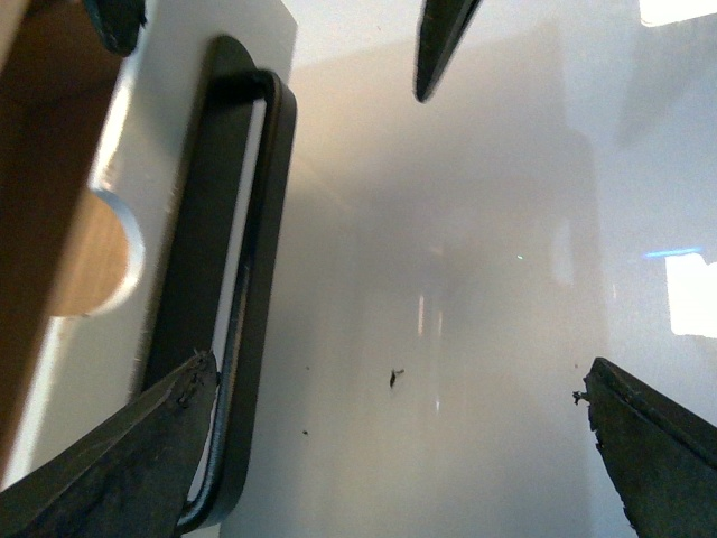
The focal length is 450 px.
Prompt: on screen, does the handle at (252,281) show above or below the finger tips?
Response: above

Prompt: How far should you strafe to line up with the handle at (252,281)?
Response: left by 46 mm

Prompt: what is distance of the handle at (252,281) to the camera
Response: 157 mm

